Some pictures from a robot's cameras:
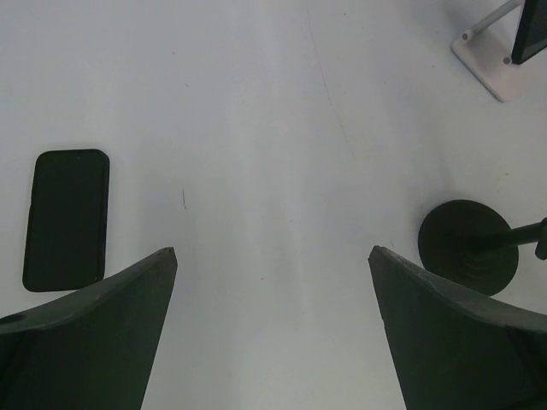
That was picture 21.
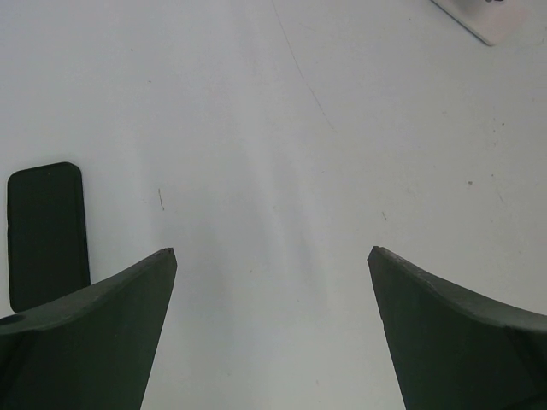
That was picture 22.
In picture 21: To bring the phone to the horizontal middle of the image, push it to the right.
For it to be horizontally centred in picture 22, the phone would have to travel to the right.
